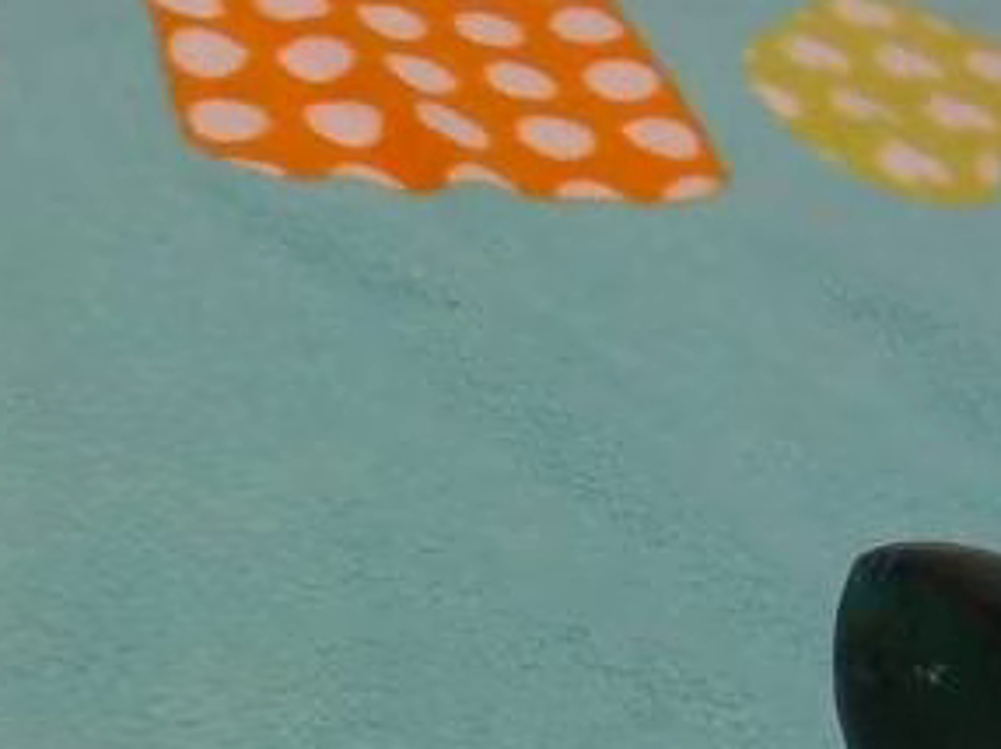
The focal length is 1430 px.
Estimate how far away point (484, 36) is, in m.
0.385
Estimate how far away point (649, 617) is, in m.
0.246
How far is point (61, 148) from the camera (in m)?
0.311
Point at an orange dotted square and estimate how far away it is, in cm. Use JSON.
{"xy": [393, 57], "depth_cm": 36.7}
